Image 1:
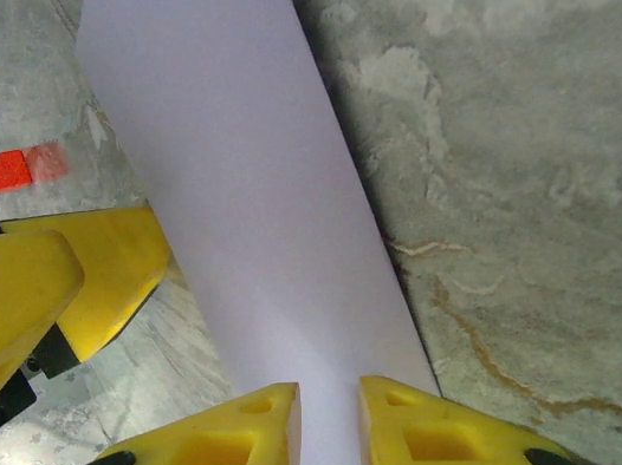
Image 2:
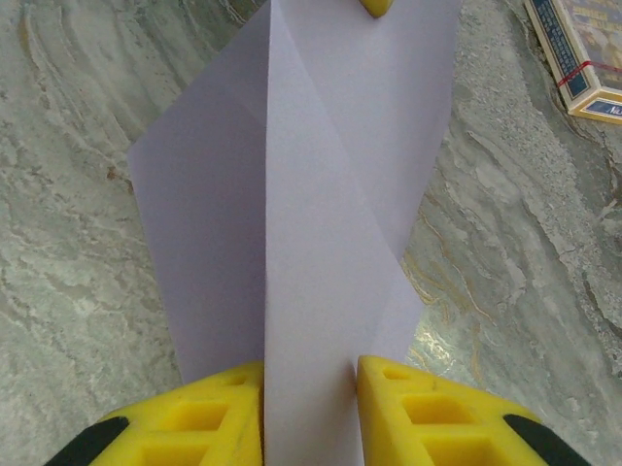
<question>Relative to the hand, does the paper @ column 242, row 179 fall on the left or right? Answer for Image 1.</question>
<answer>Left.</answer>
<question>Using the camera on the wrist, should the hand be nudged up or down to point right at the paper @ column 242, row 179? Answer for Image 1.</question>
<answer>Up.</answer>
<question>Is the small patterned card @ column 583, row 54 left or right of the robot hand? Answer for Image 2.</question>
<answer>Right.</answer>
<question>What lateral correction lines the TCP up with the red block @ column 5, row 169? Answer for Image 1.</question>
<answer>Left by 27.0 cm.</answer>
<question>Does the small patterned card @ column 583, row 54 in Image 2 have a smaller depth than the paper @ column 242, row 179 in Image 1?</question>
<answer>No.</answer>
